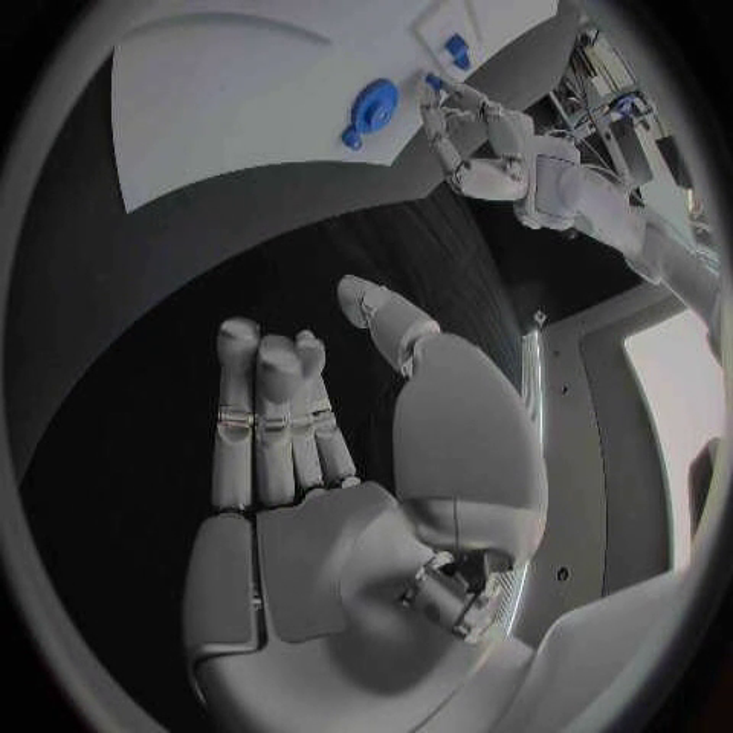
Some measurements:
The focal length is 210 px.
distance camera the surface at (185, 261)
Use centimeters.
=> Around 17.5 centimeters.
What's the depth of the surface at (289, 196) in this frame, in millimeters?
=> Around 233 millimeters.
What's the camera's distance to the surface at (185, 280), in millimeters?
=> Around 198 millimeters.
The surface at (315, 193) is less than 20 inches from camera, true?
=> Yep.
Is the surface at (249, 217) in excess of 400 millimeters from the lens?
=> Nope.
